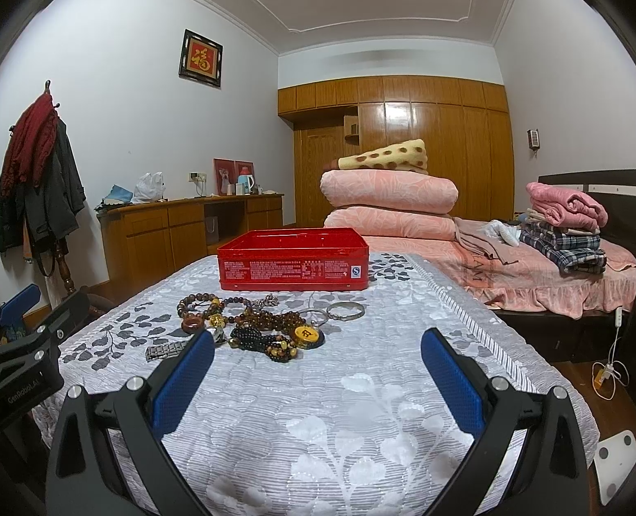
camera distance: pixel (262, 85) less than pixel (166, 143)? Return a boolean.
Answer:
false
depth from camera for pixel (359, 149)
Report lengths in meters. Round it.
Answer:
Somewhere near 3.6 meters.
ok so pixel (234, 145) and pixel (184, 158), which one is further away from the camera in this shot
Answer:
Probably pixel (234, 145).
How far from the camera would you say pixel (457, 122) is (meters)? Round it.
Answer:
Somewhere near 2.7 meters.
Could you estimate how far pixel (339, 68) is from the camera (meters)? Round it.
Answer:
Looks like 3.1 meters.
